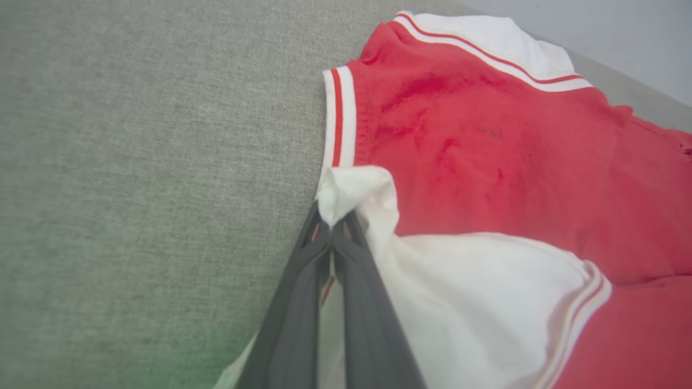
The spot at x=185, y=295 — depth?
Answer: About 94 millimetres
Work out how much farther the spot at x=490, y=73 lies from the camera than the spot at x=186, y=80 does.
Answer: About 45 millimetres
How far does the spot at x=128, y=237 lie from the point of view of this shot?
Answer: About 96 millimetres
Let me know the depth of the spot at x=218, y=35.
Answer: About 148 millimetres
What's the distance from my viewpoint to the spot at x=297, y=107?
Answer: About 140 millimetres
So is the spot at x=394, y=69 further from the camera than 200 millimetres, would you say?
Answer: No
